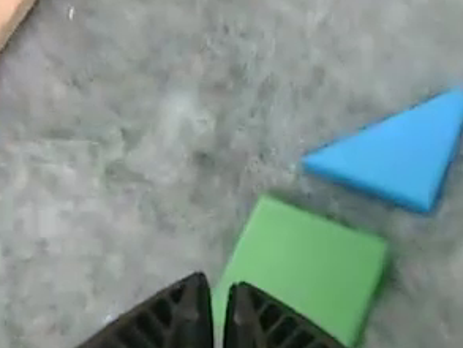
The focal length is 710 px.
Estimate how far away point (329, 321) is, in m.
0.182
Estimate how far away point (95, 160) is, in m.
0.182
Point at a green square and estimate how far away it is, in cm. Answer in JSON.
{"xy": [307, 266], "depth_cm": 18.1}
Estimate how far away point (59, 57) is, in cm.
18.0
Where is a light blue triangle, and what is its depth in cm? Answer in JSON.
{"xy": [394, 149], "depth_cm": 17.8}
